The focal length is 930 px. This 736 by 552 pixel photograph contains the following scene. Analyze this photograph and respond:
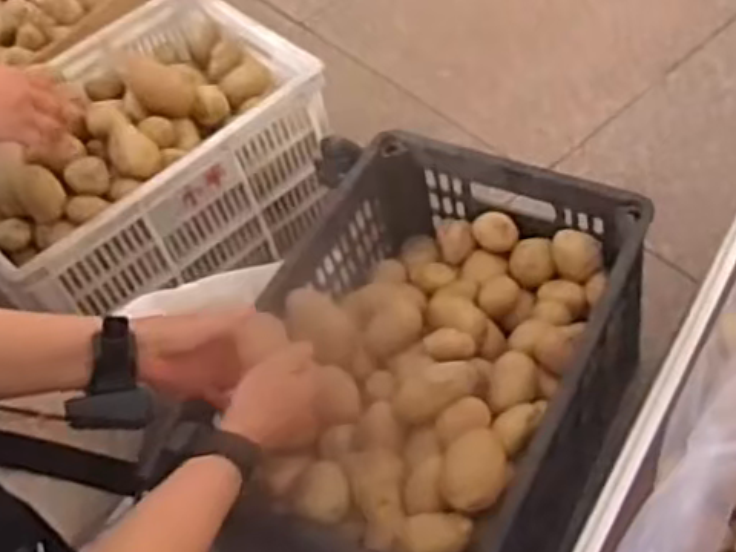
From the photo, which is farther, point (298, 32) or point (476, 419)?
point (298, 32)

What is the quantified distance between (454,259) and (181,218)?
1.202 feet

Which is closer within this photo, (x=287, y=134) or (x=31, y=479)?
(x=31, y=479)

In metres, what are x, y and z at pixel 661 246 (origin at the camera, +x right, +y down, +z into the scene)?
(0.422, -0.044, 1.304)

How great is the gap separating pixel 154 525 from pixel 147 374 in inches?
8.21

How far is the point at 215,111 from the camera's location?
4.269 ft

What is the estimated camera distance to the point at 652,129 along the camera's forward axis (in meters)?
1.448

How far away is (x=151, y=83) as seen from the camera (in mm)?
1269

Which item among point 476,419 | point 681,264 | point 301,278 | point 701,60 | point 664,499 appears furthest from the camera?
point 701,60

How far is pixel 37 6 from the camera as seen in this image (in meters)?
1.579

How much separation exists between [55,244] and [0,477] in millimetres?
374

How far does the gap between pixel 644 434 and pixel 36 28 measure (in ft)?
3.848

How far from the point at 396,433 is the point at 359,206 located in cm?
31.7

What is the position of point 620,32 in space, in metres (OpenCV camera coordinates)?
(0.441, -0.424, 1.607)

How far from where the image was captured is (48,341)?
2.759 ft

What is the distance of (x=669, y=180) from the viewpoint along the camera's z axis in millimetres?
1374

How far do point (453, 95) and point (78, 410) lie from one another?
937 millimetres

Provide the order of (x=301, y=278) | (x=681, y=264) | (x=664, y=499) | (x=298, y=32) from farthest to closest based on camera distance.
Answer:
(x=298, y=32) → (x=681, y=264) → (x=301, y=278) → (x=664, y=499)

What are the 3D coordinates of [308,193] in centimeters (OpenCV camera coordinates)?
(-7.9, -11.4, 134.2)

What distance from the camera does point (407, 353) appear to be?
3.112 ft

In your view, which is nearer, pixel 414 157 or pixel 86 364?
pixel 86 364

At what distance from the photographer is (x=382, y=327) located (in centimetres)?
96.2

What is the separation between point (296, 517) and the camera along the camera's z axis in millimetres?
859
